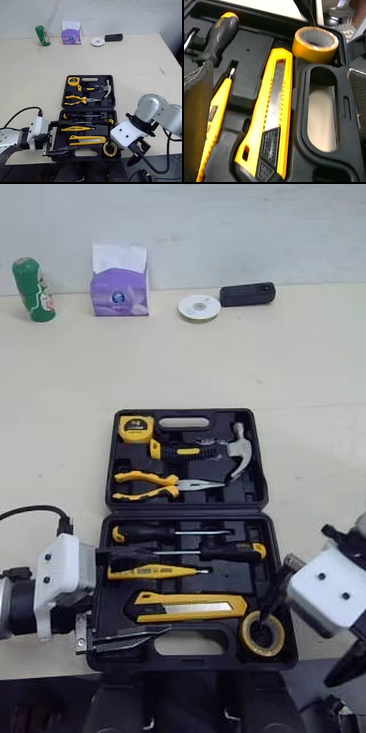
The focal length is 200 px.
Seen from the camera, the point at (216, 88) lies at a depth of 16.9 centimeters.
Seen from the camera, the yellow utility knife at (269, 116) lies at a depth of 16.2 centimeters.
Seen from the camera, the point at (288, 109) lies at a depth of 16.9 centimeters.
Seen from the camera, the point at (301, 105) lies at a depth of 16.7 centimeters.
Seen from the camera, the point at (337, 112) lies at a depth of 17.1 centimeters.
Seen from the camera, the point at (290, 162) lies at a depth of 14.0 centimeters.
